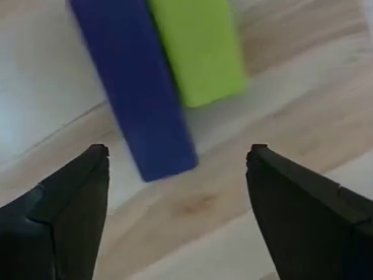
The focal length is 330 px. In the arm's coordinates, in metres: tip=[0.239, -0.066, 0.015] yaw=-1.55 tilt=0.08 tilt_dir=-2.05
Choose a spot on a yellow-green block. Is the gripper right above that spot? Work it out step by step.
Yellow-green block: at (188, 6)
Going straight down, the gripper lands at: (172, 136)
Gap right in the picture ≈ 0.004 m
Gap up in the picture ≈ 0.048 m
Picture right, in the arm's axes = (cos(yaw), sin(yaw)) = (cos(-1.55), sin(-1.55)) = (0.021, -1.000)
Picture up, in the arm's axes = (-sin(yaw), cos(yaw)) = (1.000, 0.021)
Move = gap right × picture right + gap up × picture up = 0.004 × (0.021, -1.000) + 0.048 × (1.000, 0.021) = (0.048, -0.003) m
Target = tip + move = (0.239, -0.066) + (0.048, -0.003) = (0.287, -0.069) m
Distance to move = √(0.048² + (-0.003)²) = 0.048 m
Lined up (within 0.02 m)? 0.048 ≥ 0.02, so no
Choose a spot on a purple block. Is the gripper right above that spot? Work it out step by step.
Purple block: at (130, 72)
Going straight down, the gripper lands at: (172, 136)
Gap right in the picture ≈ -0.015 m
Gap up in the picture ≈ 0.026 m
Picture right, in the arm's axes = (cos(yaw), sin(yaw)) = (cos(-1.55), sin(-1.55)) = (0.021, -1.000)
Picture up, in the arm's axes = (-sin(yaw), cos(yaw)) = (1.000, 0.021)
Move = gap right × picture right + gap up × picture up = -0.015 × (0.021, -1.000) + 0.026 × (1.000, 0.021) = (0.026, 0.016) m
Target = tip + move = (0.239, -0.066) + (0.026, 0.016) = (0.265, -0.050) m
Distance to move = √(0.026² + 0.016²) = 0.031 m
Lined up (within 0.02 m)? 0.031 ≥ 0.02, so no
